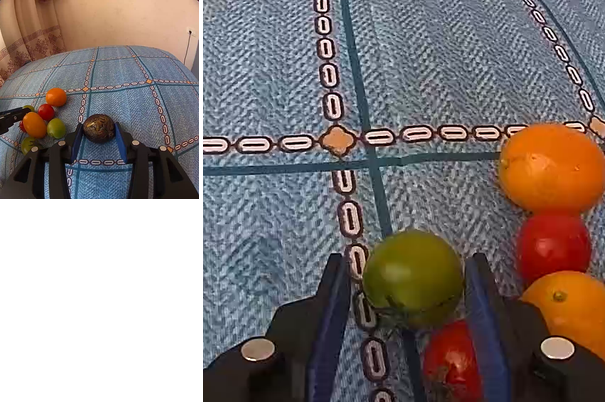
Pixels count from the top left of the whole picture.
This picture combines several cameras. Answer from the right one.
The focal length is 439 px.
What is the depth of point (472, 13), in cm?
23.1
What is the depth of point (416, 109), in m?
0.179
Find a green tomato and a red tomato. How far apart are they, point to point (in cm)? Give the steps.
Green tomato: pixel (412, 277), depth ≈ 11.5 cm
Red tomato: pixel (452, 361), depth ≈ 10.8 cm
Gap in the image plane ≈ 2.5 cm
Depth gap = 11.5 - 10.8 = 0.7 cm
Distance = sqrt(gap in the image plane^2 + depth gap^2) = sqrt(2.5^2 + 0.7^2) = 2.6 cm
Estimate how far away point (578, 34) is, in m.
0.242
